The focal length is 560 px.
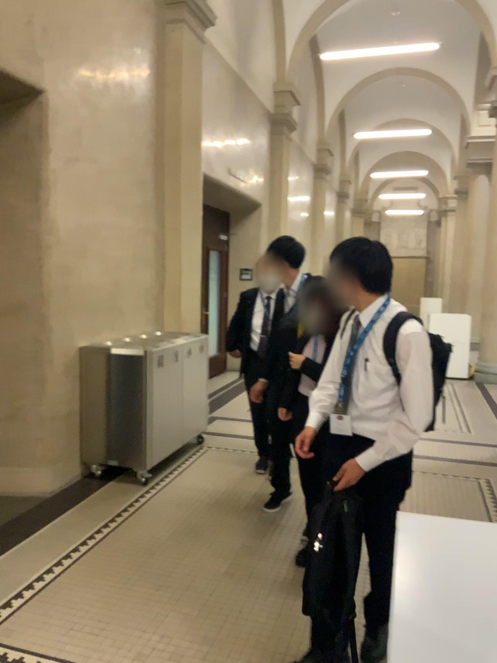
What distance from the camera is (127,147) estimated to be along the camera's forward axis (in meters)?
4.80

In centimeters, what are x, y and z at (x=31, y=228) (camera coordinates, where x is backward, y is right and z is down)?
(-373, -145, -65)

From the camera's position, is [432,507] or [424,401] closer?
[424,401]

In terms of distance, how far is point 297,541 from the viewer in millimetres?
3197

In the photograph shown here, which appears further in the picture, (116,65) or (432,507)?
(116,65)

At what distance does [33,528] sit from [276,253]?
7.27ft

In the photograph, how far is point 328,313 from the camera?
8.53ft

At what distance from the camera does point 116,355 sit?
4.05 m

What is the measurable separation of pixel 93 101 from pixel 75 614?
3.48 m

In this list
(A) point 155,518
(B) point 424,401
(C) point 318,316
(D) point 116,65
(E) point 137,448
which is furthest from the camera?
(D) point 116,65

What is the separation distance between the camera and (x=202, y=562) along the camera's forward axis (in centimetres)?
300

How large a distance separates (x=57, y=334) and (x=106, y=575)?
1.77 metres

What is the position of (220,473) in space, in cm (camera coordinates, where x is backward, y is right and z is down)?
(-431, -21, 116)

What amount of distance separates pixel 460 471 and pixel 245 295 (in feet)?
7.15

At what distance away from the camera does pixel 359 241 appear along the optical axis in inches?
82.2

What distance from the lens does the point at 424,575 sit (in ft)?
3.46

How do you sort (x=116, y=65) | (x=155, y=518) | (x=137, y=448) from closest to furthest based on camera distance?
(x=155, y=518), (x=137, y=448), (x=116, y=65)

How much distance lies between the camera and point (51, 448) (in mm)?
4016

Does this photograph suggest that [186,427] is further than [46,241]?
Yes

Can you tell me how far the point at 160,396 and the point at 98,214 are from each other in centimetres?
151

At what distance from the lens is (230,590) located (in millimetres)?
2732

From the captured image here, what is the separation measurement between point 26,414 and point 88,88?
95.8 inches

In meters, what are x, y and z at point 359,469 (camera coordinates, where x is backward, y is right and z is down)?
(-2.00, 0.40, 0.52)
